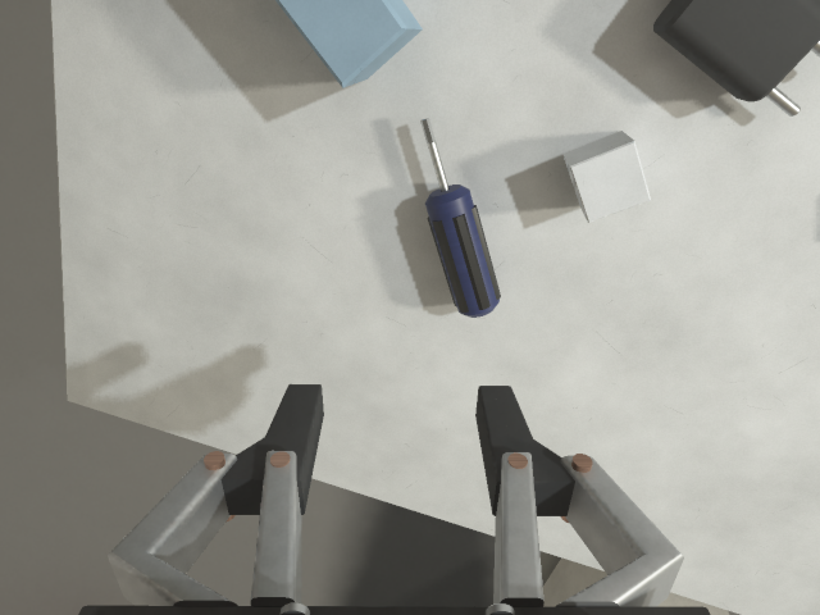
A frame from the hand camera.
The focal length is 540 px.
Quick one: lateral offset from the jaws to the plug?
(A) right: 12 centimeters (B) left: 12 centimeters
A
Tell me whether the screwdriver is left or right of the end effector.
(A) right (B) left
A
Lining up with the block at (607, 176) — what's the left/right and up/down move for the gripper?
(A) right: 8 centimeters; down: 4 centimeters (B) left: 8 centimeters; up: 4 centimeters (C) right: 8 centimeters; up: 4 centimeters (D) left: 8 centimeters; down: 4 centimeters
C
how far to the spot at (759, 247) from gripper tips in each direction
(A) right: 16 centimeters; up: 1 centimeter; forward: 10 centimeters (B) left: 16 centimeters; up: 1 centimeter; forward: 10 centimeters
A
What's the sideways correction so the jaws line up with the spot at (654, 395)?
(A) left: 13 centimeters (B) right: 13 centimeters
B
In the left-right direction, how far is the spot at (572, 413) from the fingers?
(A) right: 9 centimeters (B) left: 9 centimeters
A
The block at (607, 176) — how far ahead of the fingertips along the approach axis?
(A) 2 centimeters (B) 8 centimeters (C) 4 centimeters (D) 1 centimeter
B
